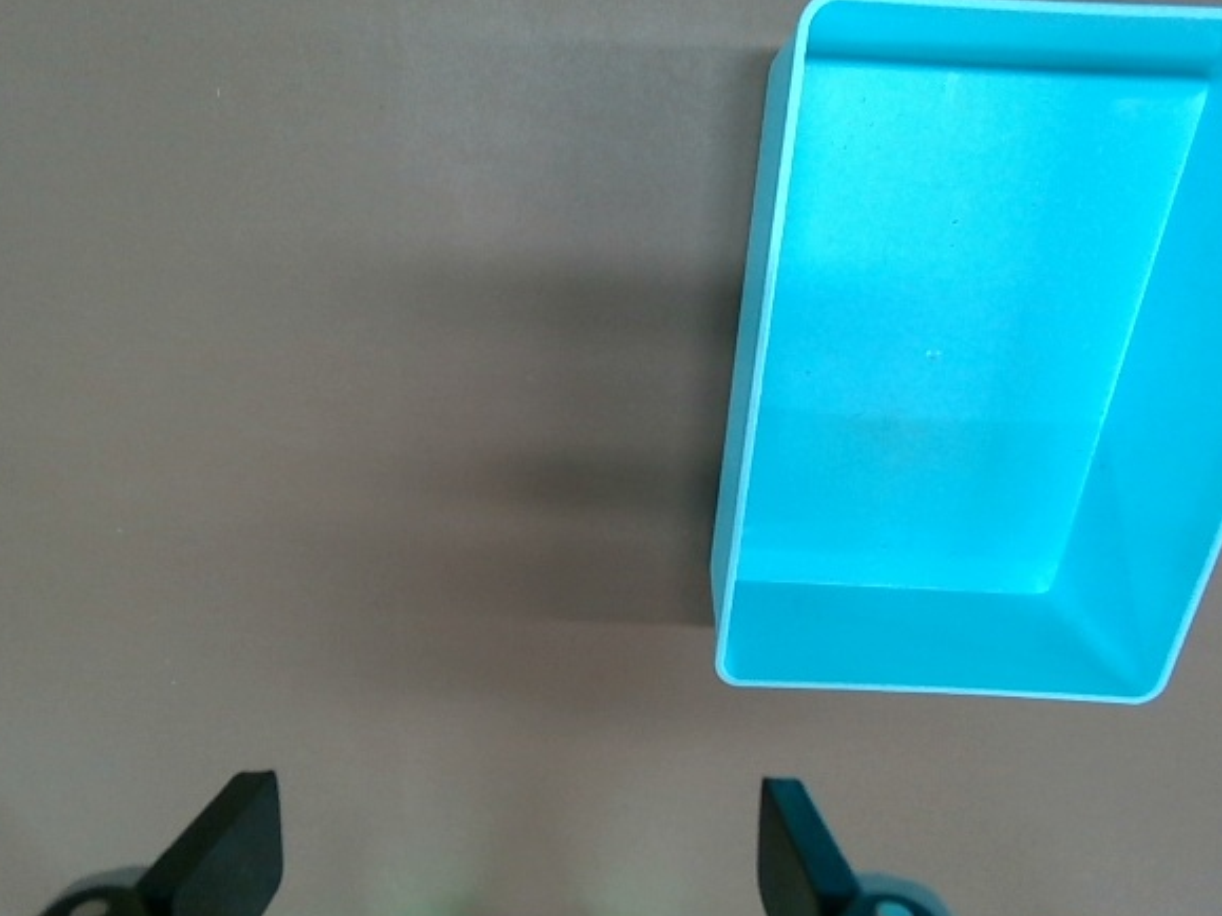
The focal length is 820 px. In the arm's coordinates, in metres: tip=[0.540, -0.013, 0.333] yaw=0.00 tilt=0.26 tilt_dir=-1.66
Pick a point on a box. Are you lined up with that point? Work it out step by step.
Box: pixel (955, 330)
Spot straight below the gripper: (568, 395)
Gap right in the picture ≈ 0.218 m
Gap up in the picture ≈ 0.036 m
Picture right, in the arm's axes = (cos(yaw), sin(yaw)) = (cos(0.00), sin(0.00)) = (1.000, 0.000)
Picture up, in the arm's axes = (-sin(yaw), cos(yaw)) = (0.000, 1.000)
Move = gap right × picture right + gap up × picture up = 0.218 × (1.000, 0.000) + 0.036 × (0.000, 1.000) = (0.218, 0.036) m
Target = tip + move = (0.540, -0.013) + (0.218, 0.036) = (0.758, 0.023) m
Distance to move = √(0.218² + 0.036²) = 0.221 m
Lined up (within 0.02 m)? 0.221 ≥ 0.02, so no
